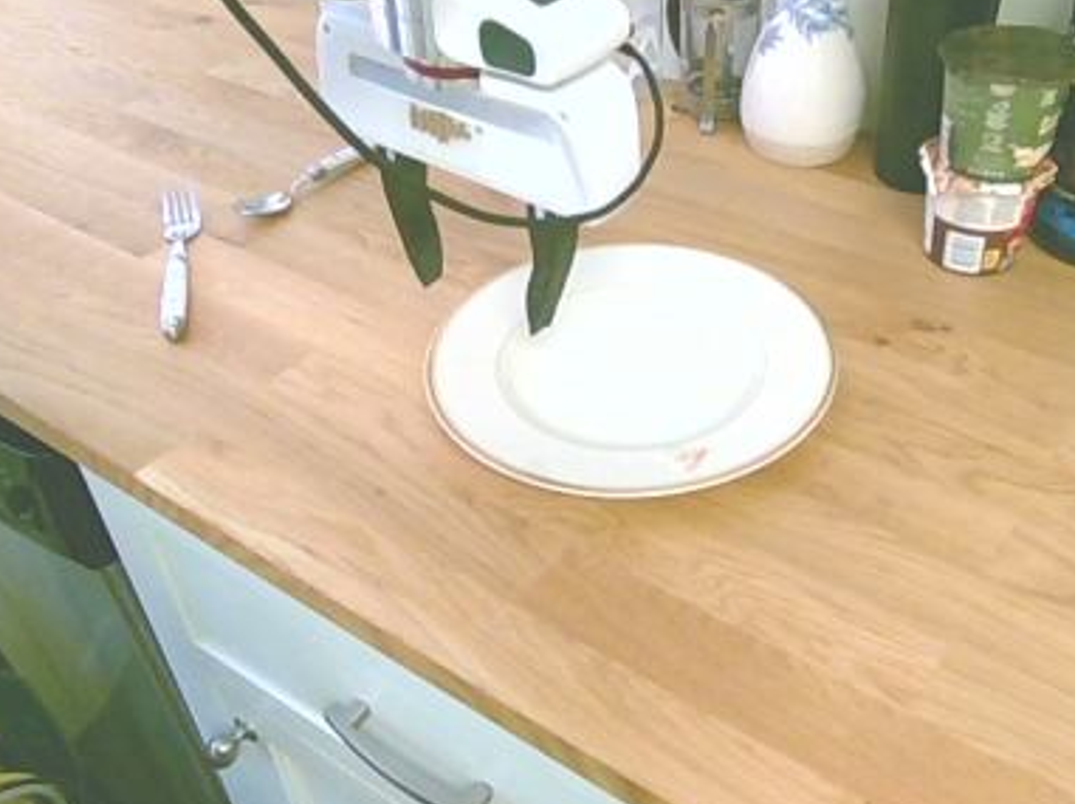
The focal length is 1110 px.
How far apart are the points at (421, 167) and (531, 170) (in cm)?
10.4
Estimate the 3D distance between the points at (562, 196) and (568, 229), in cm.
4.8
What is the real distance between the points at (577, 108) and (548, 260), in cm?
11.0
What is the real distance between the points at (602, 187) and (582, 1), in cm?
8.8
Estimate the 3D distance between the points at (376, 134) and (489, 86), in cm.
11.5
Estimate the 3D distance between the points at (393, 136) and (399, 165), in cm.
2.5
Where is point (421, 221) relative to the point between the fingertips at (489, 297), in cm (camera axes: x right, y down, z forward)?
-3.8, -4.4, -1.7
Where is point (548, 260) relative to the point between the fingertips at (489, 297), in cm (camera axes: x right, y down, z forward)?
4.2, -1.6, -6.5
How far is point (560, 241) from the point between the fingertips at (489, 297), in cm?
8.6
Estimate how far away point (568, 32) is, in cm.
51.1
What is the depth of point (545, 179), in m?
0.56
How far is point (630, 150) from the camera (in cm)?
55.8
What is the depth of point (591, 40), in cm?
51.8
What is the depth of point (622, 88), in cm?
54.3
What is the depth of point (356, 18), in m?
0.58
